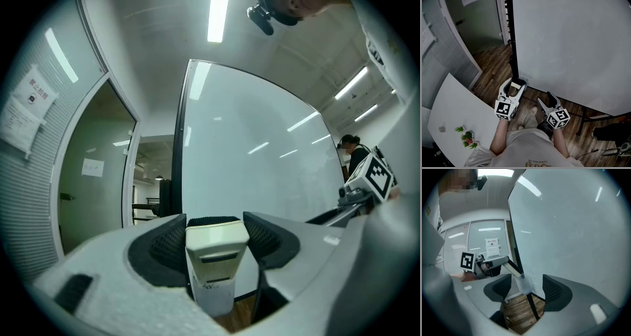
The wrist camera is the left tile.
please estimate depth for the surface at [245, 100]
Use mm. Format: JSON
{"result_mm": 298}
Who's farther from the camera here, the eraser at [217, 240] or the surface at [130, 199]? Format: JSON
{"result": "surface at [130, 199]"}
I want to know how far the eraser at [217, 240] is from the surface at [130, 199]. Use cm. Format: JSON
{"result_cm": 168.4}
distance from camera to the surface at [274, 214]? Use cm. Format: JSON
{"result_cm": 20.9}
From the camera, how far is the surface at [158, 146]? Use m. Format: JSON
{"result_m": 3.160}
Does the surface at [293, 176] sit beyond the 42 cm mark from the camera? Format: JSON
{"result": false}
